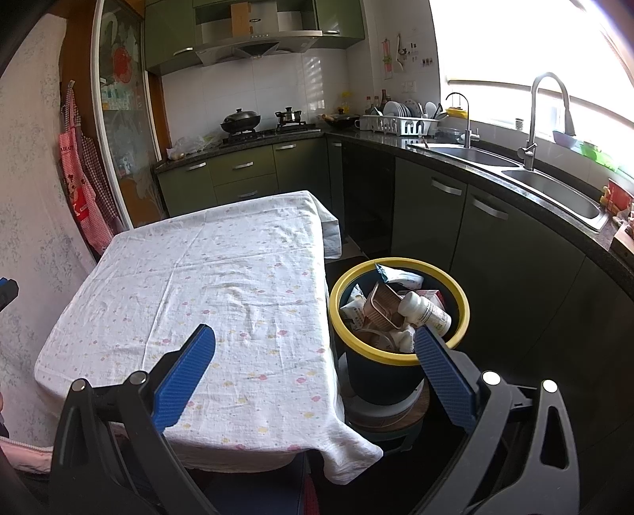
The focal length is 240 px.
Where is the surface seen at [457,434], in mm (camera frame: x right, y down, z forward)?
(527, 642, 604)

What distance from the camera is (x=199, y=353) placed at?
0.090m

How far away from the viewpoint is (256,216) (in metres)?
0.582

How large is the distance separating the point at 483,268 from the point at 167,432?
31.15 inches

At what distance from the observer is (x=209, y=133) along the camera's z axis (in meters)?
1.777

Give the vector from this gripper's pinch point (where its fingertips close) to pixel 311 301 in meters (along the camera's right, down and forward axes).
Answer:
(-0.004, 0.021, 0.199)

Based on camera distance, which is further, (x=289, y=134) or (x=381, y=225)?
(x=289, y=134)

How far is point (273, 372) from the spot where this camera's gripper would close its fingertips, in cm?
14.7

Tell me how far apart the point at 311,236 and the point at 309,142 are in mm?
1370

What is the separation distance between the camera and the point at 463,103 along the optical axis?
96.4 cm

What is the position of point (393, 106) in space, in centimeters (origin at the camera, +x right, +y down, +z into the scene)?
(51.6, -99.1, 129.5)

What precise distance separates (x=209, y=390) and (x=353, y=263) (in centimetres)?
135.9

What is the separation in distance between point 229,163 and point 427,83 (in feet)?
4.717

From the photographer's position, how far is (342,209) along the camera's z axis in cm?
169.6

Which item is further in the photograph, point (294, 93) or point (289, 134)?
point (294, 93)

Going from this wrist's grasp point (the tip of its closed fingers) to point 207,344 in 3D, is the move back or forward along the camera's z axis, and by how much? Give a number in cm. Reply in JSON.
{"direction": "back", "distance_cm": 3.2}

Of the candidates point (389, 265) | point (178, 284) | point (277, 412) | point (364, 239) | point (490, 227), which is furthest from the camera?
point (364, 239)

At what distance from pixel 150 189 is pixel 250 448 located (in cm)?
171.1

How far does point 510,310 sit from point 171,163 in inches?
77.73

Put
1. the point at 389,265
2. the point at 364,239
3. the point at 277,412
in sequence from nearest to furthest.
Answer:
the point at 277,412
the point at 389,265
the point at 364,239

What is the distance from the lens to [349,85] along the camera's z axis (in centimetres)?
183.0

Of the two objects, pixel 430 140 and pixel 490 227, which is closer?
pixel 490 227

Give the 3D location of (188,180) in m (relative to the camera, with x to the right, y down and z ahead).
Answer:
(-0.891, -0.566, 1.505)

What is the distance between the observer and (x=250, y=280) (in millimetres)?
378

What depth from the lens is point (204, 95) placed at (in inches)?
62.65

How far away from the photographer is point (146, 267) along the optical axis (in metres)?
0.442

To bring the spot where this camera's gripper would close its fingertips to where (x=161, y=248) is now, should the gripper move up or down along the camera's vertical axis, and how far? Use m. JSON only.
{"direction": "up", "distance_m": 0.063}
